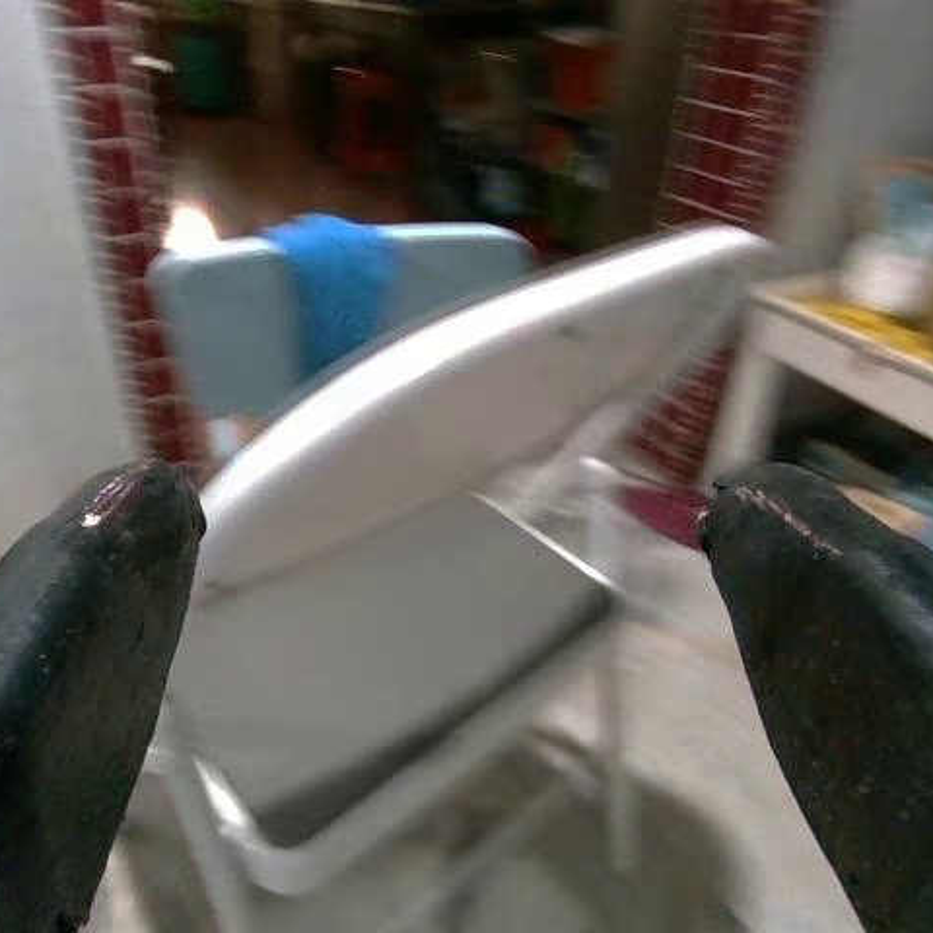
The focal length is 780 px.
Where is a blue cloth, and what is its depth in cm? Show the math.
Position in the image: (343, 261)
Edge pixels: (298, 298), (395, 272)
Size in the image = √((395 − 298)² + (298 − 272)²) = 100 px
Real size ≈ 10.2 cm
Depth = focal length × real size ÷ size in the image = 780 × 10.2 ÷ 100 = 79.6 cm
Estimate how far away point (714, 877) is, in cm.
87.7
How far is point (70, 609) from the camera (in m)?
0.067
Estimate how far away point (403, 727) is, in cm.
60.1
